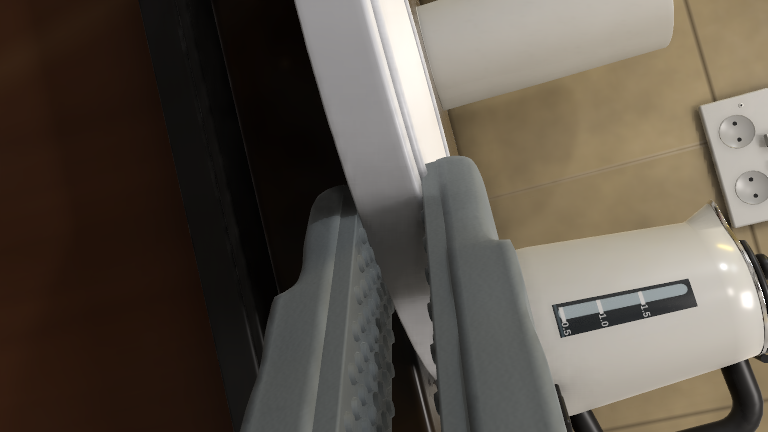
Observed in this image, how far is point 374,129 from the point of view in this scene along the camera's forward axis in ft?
0.36

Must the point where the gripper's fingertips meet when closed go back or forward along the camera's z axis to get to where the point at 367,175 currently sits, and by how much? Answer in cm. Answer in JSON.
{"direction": "back", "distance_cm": 3.3}

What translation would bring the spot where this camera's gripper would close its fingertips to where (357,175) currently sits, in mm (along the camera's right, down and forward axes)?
(-9, 1, -33)

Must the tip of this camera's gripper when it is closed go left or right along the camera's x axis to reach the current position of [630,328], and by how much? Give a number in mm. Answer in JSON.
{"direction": "right", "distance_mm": 193}

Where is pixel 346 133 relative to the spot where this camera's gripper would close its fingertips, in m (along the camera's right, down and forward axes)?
(-0.011, -0.006, -0.035)

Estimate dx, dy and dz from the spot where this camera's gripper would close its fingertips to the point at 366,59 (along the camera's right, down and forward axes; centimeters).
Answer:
(-0.8, -1.8, -3.8)

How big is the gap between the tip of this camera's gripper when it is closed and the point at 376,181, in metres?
0.03

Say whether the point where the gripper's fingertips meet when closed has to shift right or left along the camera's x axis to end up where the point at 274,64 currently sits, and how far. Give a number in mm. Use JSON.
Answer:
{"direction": "left", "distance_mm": 31}

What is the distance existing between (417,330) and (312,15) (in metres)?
0.07

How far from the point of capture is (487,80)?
2.078 feet

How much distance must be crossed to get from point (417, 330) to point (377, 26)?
2.40 inches

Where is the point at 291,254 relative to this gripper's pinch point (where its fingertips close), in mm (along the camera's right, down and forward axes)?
(-27, 18, 9)

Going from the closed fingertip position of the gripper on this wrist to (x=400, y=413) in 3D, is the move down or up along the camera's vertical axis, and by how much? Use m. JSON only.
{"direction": "down", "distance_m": 0.055}

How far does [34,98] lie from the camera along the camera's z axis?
0.20 metres

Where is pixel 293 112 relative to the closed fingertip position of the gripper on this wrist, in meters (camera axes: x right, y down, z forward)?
(-0.027, -0.017, 0.010)

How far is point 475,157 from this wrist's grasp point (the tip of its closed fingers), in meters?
0.66

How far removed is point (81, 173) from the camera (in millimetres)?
194

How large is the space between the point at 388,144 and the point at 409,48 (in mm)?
100

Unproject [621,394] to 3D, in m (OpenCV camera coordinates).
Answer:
(0.200, 0.150, 0.540)

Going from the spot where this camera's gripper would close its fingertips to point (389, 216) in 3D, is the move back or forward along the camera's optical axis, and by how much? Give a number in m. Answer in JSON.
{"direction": "back", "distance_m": 0.030}
